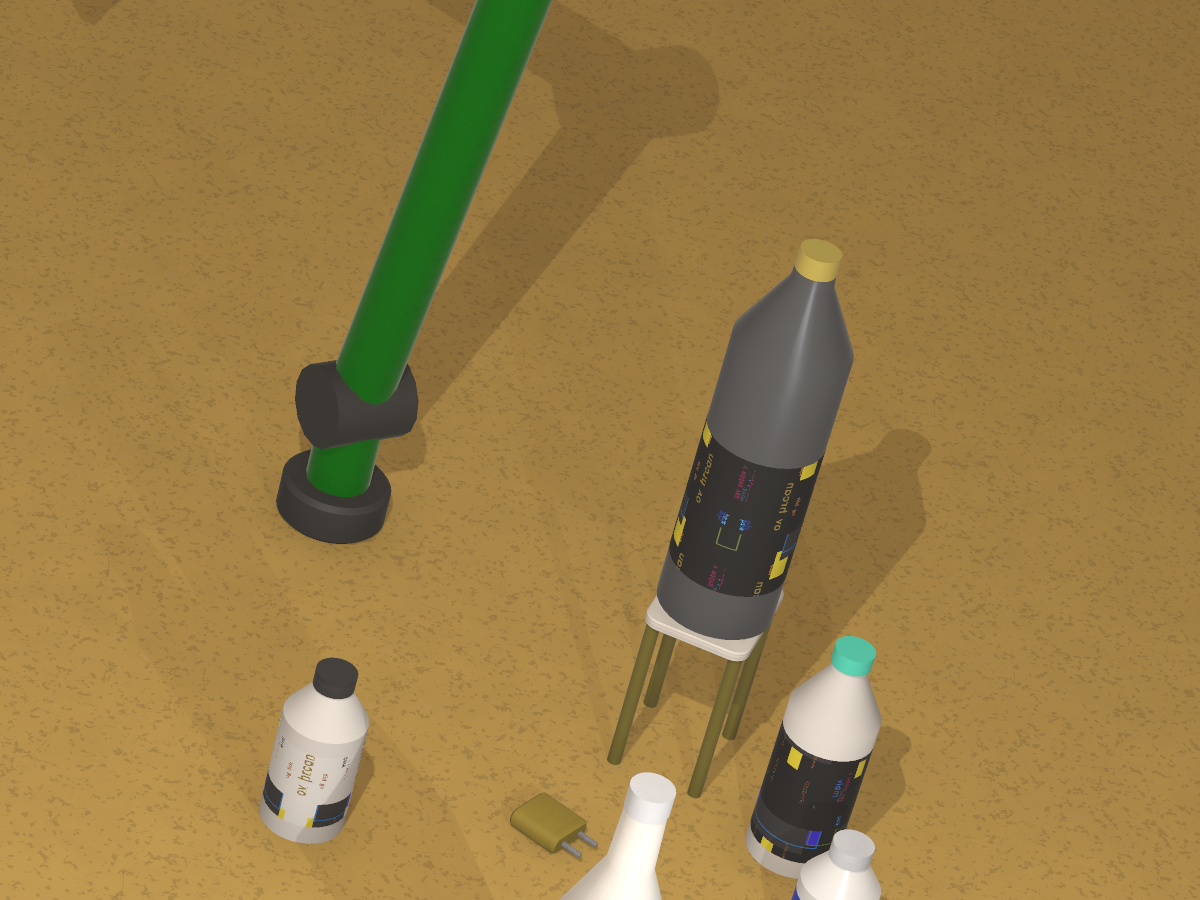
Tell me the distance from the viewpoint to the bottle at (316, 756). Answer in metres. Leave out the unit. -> 3.2
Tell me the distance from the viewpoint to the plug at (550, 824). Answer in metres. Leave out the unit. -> 3.3
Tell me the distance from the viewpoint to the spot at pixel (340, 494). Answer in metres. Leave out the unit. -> 3.5
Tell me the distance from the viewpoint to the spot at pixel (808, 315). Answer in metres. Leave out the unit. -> 3.2
